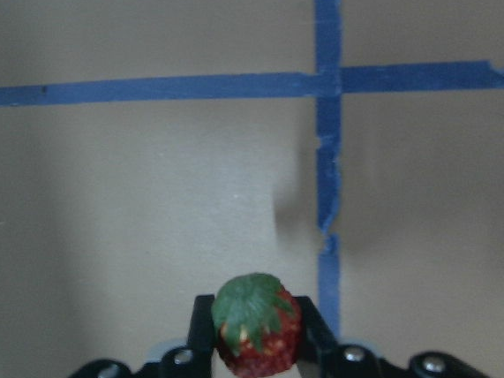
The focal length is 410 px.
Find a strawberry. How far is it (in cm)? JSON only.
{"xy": [258, 317], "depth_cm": 12.5}
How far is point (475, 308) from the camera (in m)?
0.165
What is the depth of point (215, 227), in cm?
19.4
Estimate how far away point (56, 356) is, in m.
0.260
